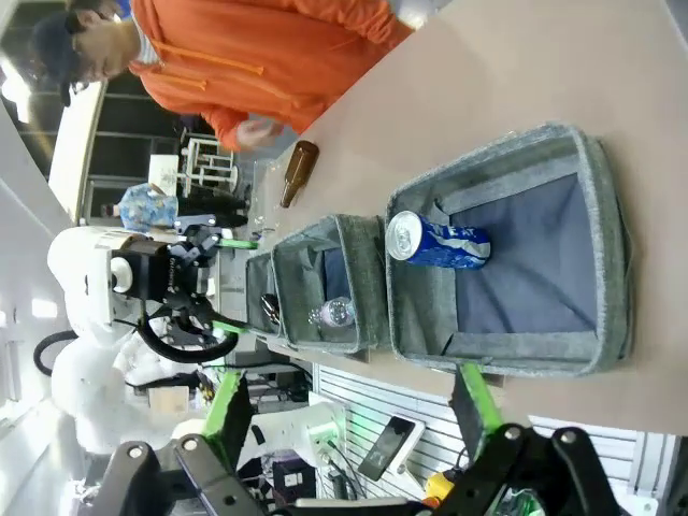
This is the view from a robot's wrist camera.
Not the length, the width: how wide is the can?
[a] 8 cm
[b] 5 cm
b

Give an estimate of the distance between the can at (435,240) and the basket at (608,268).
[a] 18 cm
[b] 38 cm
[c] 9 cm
a

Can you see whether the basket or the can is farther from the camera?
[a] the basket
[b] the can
b

